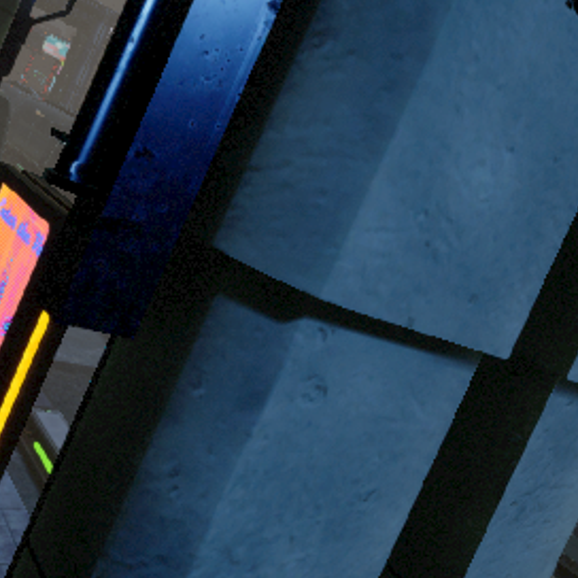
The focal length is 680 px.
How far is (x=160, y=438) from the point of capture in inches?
62.1

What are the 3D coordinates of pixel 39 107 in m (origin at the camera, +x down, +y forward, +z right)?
(-10.38, 40.52, -13.85)

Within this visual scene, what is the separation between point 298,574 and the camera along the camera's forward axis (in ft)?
5.84

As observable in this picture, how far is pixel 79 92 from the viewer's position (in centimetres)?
4816

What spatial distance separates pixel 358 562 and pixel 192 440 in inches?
27.0

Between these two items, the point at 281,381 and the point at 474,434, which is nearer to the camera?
the point at 281,381

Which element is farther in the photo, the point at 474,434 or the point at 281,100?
the point at 474,434

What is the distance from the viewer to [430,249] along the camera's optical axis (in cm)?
155

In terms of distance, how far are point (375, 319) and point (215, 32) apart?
720mm

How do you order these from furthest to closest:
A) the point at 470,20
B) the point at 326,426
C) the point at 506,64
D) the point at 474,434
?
the point at 474,434
the point at 326,426
the point at 506,64
the point at 470,20

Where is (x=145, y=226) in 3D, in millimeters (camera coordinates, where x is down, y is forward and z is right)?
(-135, 1487, -293)

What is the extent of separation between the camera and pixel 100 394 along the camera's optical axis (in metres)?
1.81

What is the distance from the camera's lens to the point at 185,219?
1533mm

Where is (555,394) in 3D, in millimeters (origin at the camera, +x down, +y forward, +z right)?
(357, 2229, 914)

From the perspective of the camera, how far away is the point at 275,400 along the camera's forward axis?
1516mm

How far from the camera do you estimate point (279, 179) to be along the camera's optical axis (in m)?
1.44

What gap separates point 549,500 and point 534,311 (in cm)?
76

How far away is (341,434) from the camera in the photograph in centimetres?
168

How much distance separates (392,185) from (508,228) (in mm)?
447

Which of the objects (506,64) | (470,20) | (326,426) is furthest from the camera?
(326,426)

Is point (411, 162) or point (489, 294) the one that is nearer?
point (411, 162)

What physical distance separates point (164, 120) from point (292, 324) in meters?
0.50

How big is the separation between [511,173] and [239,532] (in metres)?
1.07
